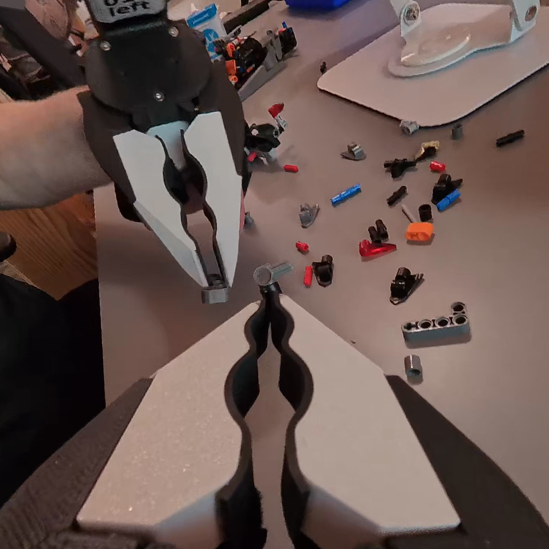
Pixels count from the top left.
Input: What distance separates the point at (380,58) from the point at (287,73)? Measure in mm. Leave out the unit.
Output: 146
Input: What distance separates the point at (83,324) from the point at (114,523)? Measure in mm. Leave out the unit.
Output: 380
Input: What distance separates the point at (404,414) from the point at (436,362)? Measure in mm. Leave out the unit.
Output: 124
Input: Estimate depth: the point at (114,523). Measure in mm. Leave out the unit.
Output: 57
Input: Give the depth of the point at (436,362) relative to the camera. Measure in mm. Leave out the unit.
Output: 193
